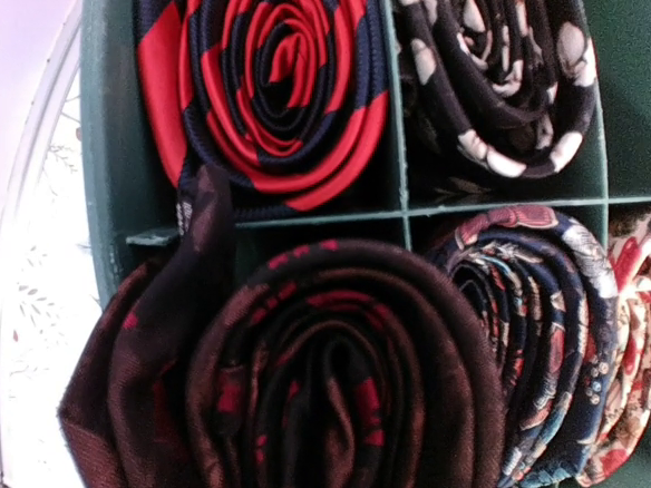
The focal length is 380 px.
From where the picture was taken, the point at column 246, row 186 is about 0.081 meters away.
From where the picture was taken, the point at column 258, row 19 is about 0.096 meters away.
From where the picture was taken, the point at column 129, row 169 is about 0.071 meters away.
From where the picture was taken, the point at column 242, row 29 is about 0.095 meters away.
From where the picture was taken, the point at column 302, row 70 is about 0.104 meters away.
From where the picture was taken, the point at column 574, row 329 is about 0.090 meters away.
